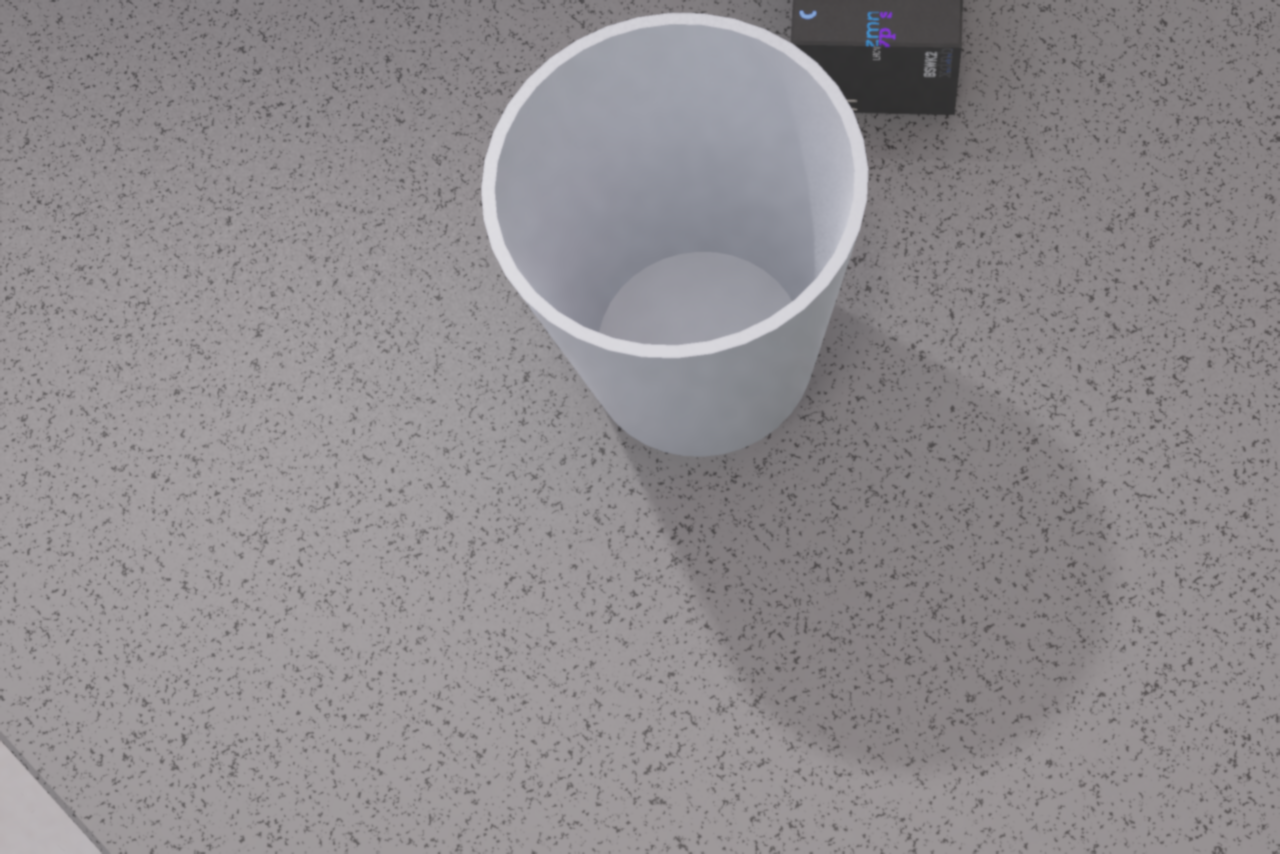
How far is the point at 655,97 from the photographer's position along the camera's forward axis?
52.1 cm

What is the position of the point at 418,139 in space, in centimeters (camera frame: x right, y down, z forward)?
(-6.6, -8.5, 60.9)

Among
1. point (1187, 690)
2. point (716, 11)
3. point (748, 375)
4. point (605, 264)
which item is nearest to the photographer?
point (748, 375)

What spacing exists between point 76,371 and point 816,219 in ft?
0.725

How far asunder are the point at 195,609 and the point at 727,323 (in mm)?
167

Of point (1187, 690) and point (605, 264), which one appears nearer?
point (1187, 690)

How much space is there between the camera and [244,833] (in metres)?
0.538

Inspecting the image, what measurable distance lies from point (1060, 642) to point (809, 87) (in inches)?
6.33

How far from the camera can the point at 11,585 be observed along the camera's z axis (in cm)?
57.0

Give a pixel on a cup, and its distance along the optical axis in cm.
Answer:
(680, 221), 56.9 cm

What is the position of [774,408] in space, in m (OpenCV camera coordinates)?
(0.036, -0.005, 0.541)

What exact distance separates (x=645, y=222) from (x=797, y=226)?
1.79 inches

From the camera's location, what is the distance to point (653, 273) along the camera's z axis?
582mm

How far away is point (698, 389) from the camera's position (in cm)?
49.4

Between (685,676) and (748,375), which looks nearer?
(748,375)

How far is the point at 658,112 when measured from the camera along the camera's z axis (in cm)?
52.6

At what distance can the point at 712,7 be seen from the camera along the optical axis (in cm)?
61.6

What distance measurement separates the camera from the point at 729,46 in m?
0.500
